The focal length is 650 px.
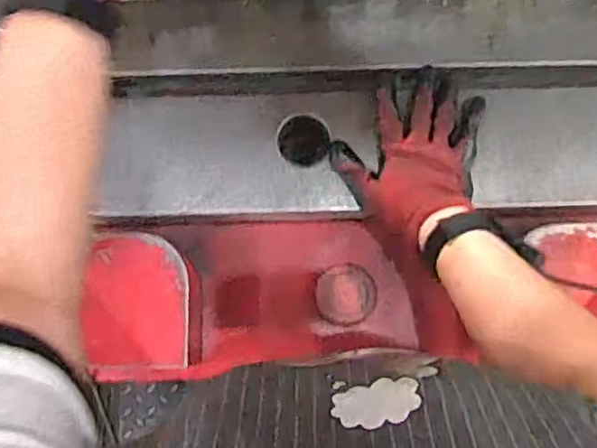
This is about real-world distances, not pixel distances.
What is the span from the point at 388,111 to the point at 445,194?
9.6cm

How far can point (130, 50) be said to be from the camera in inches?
24.53

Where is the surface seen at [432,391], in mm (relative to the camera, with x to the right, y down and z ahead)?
(65, 82, 315)

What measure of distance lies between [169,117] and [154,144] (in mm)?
30

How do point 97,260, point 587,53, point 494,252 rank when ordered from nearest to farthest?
point 494,252 → point 97,260 → point 587,53

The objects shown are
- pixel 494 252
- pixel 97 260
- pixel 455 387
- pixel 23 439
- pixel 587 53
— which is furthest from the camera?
pixel 587 53

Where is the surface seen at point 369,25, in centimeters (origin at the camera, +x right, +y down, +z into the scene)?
(7.2, -19.9, 64.9)

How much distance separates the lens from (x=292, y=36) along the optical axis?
65.1cm

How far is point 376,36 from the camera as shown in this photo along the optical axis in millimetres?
646

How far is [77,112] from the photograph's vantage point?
351 millimetres

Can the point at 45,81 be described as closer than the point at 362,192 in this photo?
Yes

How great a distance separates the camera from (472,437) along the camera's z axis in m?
0.285

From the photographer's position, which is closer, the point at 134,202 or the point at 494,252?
the point at 494,252

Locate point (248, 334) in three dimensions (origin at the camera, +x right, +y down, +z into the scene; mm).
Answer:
(-50, 112, 653)

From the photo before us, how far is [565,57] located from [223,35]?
13.28 inches

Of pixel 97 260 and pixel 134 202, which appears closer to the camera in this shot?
pixel 97 260

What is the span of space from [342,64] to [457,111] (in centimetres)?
12.4

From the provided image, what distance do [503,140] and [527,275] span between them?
190 millimetres

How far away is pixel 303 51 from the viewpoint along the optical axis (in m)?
0.649

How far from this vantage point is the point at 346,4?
25.82 inches

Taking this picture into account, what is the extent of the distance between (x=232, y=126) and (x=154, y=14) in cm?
13.7

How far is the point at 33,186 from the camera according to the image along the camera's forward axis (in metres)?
0.335

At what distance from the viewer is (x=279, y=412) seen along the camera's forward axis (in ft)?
1.019
